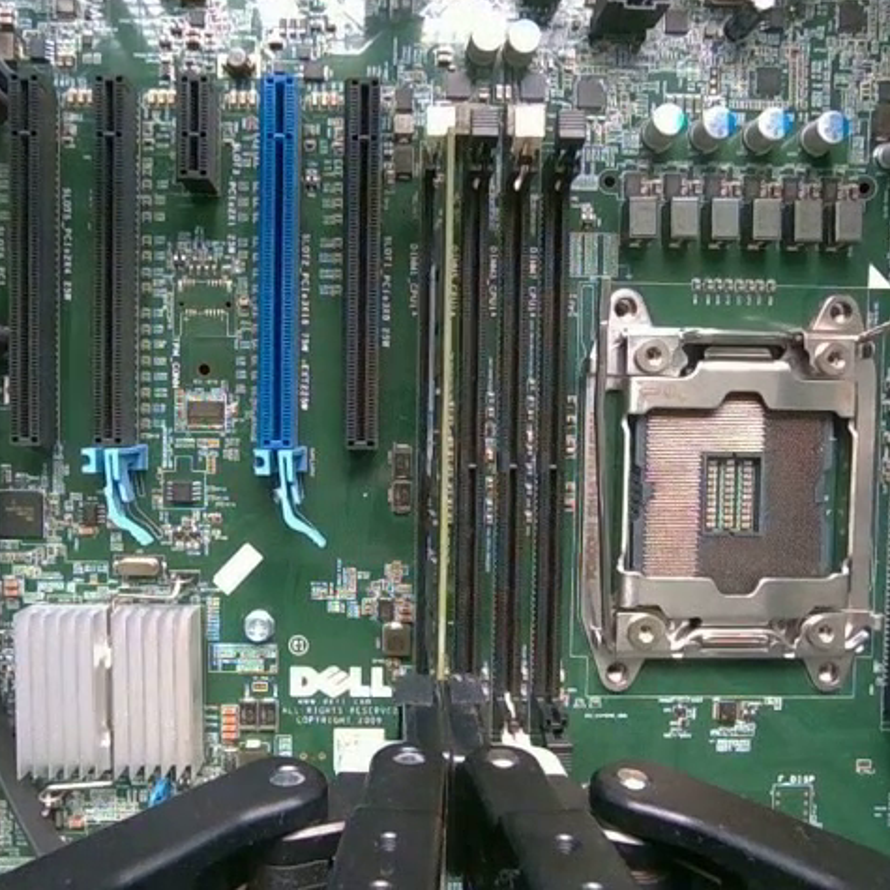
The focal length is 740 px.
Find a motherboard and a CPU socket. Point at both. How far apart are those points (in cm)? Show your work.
Motherboard: at (428, 336), depth: about 18.8 cm
CPU socket: at (727, 469), depth: about 19.0 cm
Offset across the image: about 8.5 cm
Depth offset = 19.0 - 18.8 = 0.2 cm
Distance = sqrt(offset across the image^2 + depth offset^2) = sqrt(8.5^2 + 0.2^2) = 8.5 cm
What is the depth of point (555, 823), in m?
0.09
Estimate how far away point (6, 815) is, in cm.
19.2
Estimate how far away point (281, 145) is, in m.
0.18
